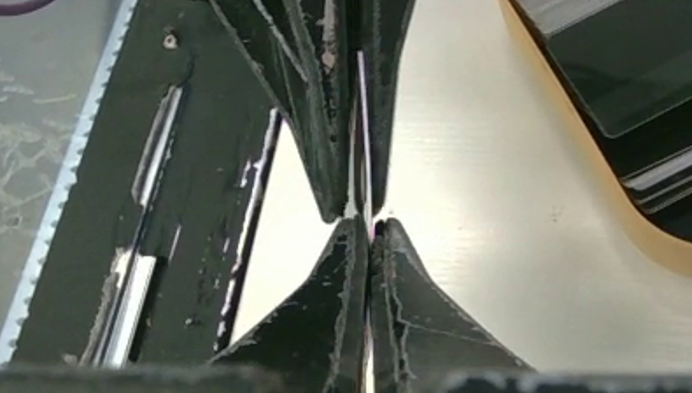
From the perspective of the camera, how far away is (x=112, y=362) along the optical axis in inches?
14.67

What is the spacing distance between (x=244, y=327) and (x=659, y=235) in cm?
18.8

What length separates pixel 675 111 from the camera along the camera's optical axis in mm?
294

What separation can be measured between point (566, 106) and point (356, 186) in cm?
14.9

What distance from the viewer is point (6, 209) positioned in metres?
0.435

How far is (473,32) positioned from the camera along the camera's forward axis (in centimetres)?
38.1

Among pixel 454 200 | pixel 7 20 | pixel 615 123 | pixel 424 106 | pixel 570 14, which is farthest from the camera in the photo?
pixel 7 20

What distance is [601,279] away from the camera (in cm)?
31.0

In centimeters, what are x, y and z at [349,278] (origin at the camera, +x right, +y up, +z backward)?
(0.1, -1.2, -11.0)

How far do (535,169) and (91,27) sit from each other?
0.295 metres

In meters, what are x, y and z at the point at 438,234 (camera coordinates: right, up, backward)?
(0.042, -0.017, -0.343)

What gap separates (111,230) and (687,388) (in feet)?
1.291

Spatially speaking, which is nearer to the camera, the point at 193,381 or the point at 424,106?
the point at 193,381

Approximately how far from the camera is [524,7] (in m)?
0.335

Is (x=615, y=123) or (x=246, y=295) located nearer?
(x=615, y=123)

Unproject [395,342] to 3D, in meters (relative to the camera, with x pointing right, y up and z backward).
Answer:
(0.006, -0.017, -0.087)

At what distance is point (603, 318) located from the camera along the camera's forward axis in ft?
0.997

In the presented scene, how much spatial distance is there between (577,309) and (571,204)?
0.047 metres

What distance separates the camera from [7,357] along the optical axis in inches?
15.52

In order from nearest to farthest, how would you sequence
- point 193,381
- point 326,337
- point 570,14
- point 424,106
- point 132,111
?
point 193,381 → point 326,337 → point 570,14 → point 424,106 → point 132,111

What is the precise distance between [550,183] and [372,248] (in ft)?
0.739

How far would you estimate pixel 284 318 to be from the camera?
0.096 metres

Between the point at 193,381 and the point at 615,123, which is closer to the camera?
the point at 193,381
